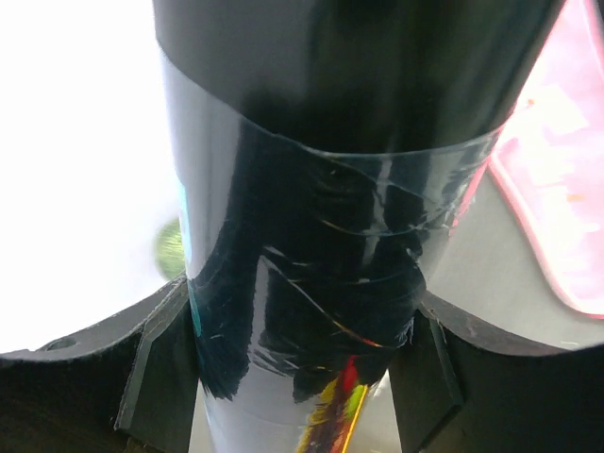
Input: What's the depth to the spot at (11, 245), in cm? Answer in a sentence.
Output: The depth of the spot at (11, 245) is 46.1 centimeters.
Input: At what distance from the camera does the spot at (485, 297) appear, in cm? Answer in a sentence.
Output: The estimated depth of the spot at (485, 297) from the camera is 43.5 centimeters.
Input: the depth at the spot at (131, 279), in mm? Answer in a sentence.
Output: The distance between the lens and the spot at (131, 279) is 603 millimeters.
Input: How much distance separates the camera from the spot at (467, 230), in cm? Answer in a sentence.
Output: Looking through the camera, the spot at (467, 230) is about 47.6 centimeters away.
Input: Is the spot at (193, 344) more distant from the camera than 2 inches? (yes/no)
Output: yes
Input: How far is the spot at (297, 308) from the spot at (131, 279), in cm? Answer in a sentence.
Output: The distance from the spot at (297, 308) to the spot at (131, 279) is 59.7 centimeters.
